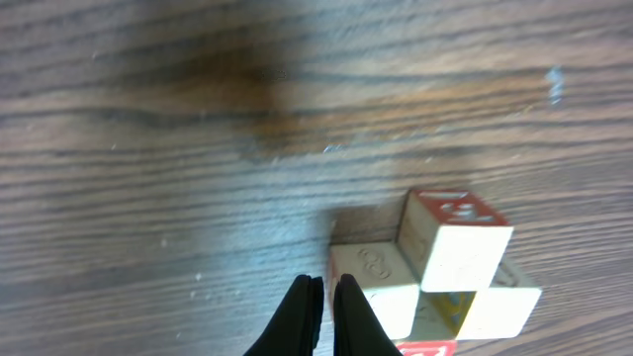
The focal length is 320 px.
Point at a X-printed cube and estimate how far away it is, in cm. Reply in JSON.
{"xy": [456, 233], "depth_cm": 11.6}
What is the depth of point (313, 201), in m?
0.136
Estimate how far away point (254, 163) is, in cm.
12.5
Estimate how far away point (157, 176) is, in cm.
12.2
